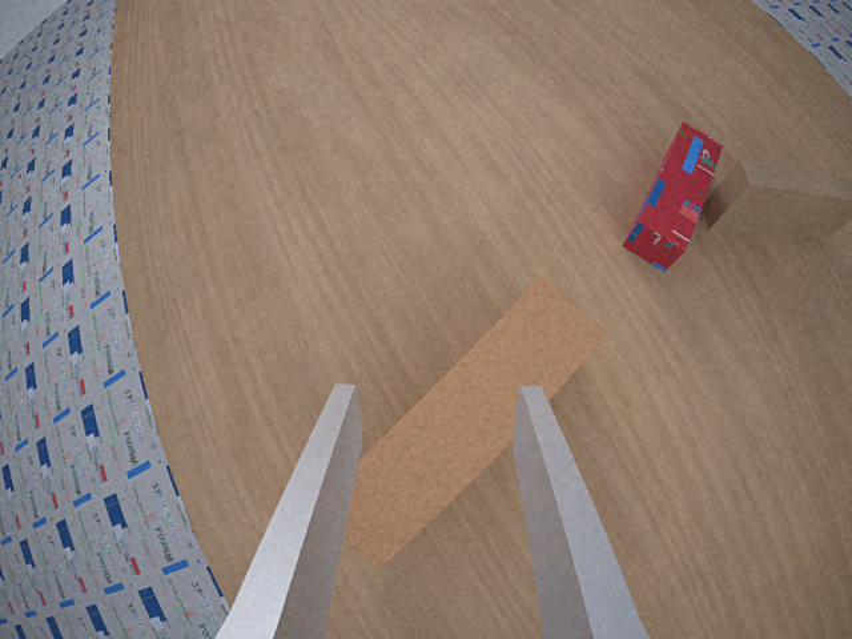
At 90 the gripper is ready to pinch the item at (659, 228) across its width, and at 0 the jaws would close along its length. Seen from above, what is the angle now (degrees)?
57 deg.

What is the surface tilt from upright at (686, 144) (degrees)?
90 deg.

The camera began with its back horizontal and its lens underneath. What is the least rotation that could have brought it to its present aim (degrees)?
18 deg.

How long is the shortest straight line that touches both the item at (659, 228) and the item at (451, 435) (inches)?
3.9 inches.

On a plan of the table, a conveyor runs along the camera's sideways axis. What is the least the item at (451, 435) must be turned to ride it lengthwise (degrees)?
45 deg.

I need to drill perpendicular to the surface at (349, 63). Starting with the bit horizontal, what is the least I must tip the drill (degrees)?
90 deg.

